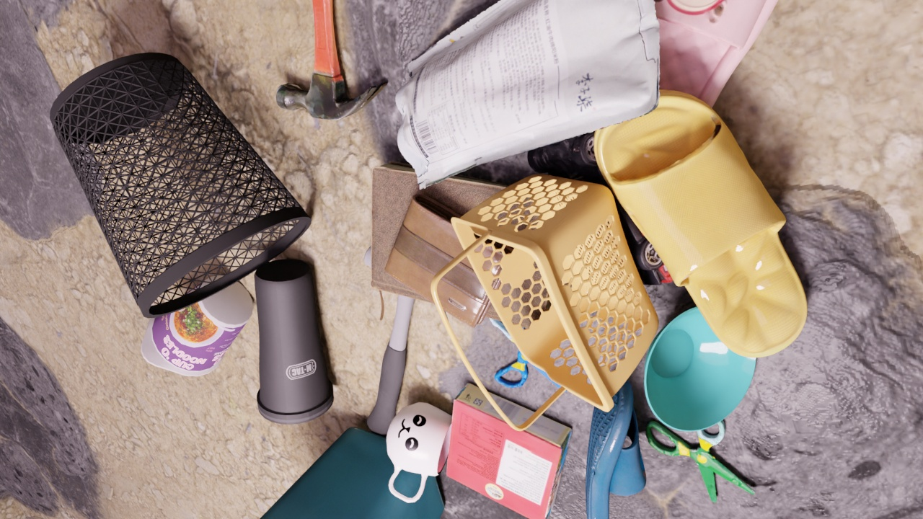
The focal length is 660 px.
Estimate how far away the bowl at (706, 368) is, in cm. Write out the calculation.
Edge pixels: (724, 344), (657, 419)
True size ≈ 9.5 cm
Size in pixels = √((724 − 657)² + (419 − 344)²) = 101 px
Depth = focal length × true size ÷ size in pixels = 660 × 9.5 ÷ 101 = 62.1 cm
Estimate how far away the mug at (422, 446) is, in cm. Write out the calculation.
Edge pixels: (420, 402), (413, 503)
True size ≈ 13.1 cm
Size in pixels = √((420 − 413)² + (503 − 402)²) = 101 px
Depth = focal length × true size ÷ size in pixels = 660 × 13.1 ÷ 101 = 85.6 cm
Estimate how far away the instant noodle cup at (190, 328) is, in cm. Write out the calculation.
Edge pixels: (141, 354), (254, 305)
True size ≈ 17.8 cm
Size in pixels = √((254 − 141)² + (354 − 305)²) = 123 px
Depth = focal length × true size ÷ size in pixels = 660 × 17.8 ÷ 123 = 95.5 cm
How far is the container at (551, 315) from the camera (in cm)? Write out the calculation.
Edge pixels: (522, 179), (607, 412)
True size ≈ 21.2 cm
Size in pixels = √((607 − 522)² + (412 − 179)²) = 248 px
Depth = focal length × true size ÷ size in pixels = 660 × 21.2 ÷ 248 = 56.4 cm
